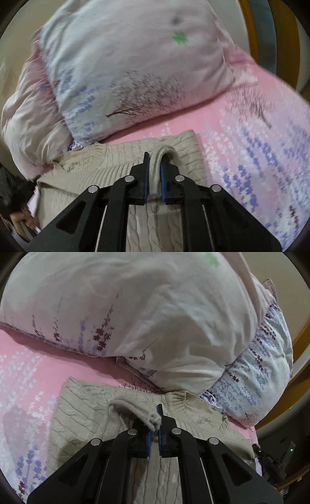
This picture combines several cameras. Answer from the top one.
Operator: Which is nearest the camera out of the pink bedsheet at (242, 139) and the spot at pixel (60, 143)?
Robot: the pink bedsheet at (242, 139)
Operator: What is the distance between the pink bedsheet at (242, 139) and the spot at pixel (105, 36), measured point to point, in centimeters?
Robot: 25.3 centimeters
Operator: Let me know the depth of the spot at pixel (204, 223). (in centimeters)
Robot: 3.9 centimeters
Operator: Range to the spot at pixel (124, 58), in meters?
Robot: 0.147 meters
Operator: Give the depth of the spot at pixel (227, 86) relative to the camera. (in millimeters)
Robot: 202 millimeters
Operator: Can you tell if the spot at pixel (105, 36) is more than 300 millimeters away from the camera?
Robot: no
